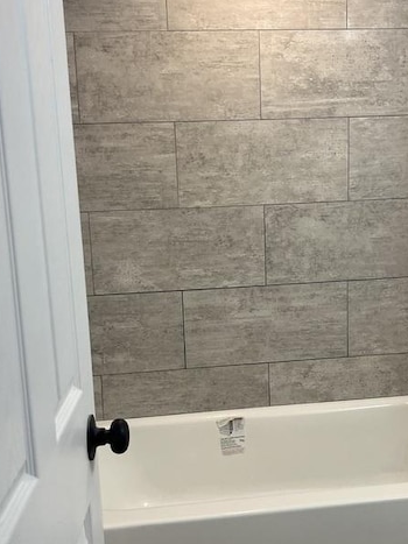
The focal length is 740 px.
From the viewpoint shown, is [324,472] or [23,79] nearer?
[23,79]

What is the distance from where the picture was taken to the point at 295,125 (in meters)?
2.75

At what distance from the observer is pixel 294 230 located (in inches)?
111

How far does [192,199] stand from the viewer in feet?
9.10

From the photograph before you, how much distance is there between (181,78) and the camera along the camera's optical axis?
2.69m

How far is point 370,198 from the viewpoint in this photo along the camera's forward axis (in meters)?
2.83

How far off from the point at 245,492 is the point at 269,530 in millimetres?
744

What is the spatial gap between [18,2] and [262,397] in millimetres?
2205

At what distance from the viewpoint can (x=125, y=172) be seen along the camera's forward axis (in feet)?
8.97

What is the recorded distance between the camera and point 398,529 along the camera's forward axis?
221 cm

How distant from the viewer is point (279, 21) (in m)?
2.68

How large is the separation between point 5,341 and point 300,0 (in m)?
2.19

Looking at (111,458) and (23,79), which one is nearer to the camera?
(23,79)

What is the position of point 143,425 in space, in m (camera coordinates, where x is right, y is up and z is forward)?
(-0.23, -0.59, 2.85)

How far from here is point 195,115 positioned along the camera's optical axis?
2717 millimetres

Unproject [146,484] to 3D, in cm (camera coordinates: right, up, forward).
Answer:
(-22, -82, 287)

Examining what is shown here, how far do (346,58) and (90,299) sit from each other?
131 centimetres

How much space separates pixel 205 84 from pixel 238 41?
0.19 metres

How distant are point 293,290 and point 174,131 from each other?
0.76 metres

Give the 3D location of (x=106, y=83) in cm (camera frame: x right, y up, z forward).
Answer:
(-34, 67, 268)
